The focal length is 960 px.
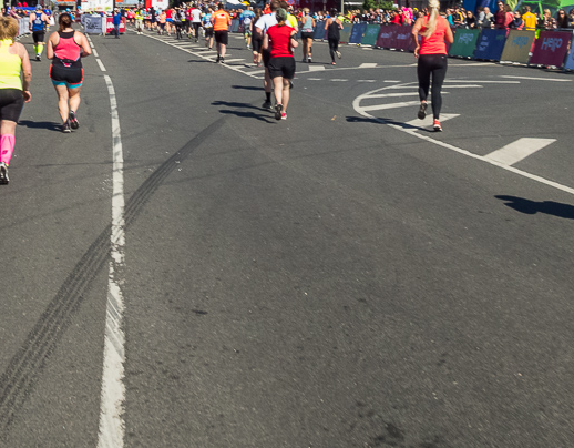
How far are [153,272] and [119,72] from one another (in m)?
21.1

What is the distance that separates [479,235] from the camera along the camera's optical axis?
7.76m

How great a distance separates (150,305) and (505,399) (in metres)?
2.14

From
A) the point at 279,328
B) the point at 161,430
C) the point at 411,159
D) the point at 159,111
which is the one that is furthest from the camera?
the point at 159,111

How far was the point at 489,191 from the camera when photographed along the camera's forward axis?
9.68 metres

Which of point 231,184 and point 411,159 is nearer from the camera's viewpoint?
point 231,184

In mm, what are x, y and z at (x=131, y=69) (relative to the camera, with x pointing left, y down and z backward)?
(4619, -4591, -28059)

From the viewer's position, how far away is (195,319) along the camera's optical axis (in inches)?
214

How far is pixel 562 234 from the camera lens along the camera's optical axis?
7.90m

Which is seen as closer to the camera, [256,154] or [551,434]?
[551,434]

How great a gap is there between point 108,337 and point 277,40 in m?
10.0

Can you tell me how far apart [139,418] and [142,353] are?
2.61ft

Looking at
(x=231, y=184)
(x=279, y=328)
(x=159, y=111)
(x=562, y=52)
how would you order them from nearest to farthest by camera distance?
(x=279, y=328) < (x=231, y=184) < (x=159, y=111) < (x=562, y=52)

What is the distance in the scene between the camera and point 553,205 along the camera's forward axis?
9026mm

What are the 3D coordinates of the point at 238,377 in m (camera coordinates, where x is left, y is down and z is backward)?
(0.23, 0.72, -4.62)

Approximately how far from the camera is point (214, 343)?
5.07 metres

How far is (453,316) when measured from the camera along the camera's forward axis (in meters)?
5.67

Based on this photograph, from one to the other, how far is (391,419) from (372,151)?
8145 mm

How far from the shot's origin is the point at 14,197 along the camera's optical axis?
8.75m

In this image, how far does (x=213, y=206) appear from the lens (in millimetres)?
8600

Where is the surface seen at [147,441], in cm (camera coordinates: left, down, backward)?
(56, 87, -391)

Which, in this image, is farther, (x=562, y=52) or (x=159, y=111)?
(x=562, y=52)

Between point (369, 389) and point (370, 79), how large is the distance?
19.9m
